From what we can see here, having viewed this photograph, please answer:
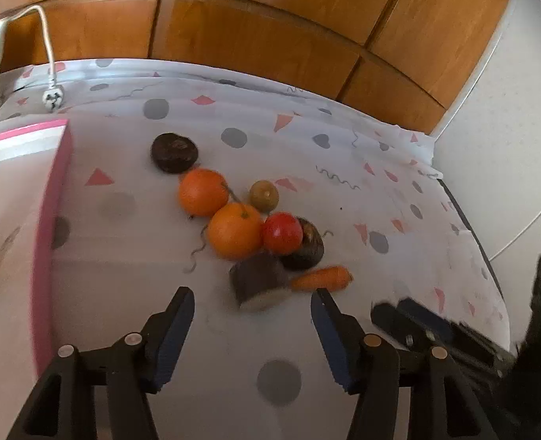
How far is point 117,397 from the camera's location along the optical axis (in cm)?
4.2

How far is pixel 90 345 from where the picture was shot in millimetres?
95

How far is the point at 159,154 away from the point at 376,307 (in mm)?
209

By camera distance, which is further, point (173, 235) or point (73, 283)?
point (173, 235)

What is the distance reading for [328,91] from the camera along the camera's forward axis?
1.472 feet

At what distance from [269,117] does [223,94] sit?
0.094 m

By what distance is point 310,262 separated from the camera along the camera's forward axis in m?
0.184

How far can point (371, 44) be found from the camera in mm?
368

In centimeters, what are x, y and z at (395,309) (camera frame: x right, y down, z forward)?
(8.3, 5.7, 13.6)

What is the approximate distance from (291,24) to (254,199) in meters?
0.347

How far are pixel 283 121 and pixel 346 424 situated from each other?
1.085 ft

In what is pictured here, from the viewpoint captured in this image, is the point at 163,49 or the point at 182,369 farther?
the point at 163,49

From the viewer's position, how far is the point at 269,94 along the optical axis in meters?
0.383

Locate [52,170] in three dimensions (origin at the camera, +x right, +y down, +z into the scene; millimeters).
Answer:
(-157, -38, 121)

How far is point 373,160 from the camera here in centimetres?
38.6

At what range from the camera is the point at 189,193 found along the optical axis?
0.543 feet

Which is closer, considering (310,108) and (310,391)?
(310,391)

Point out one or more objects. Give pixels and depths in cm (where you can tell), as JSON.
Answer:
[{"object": "white wall", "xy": [522, 130]}, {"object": "pink-rimmed tray", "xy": [52, 204], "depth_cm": 12.4}, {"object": "red tomato", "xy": [281, 232], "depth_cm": 15.3}, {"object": "carrot", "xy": [321, 278], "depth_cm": 17.6}, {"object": "small yellow-green fruit", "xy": [264, 196], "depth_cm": 20.5}]
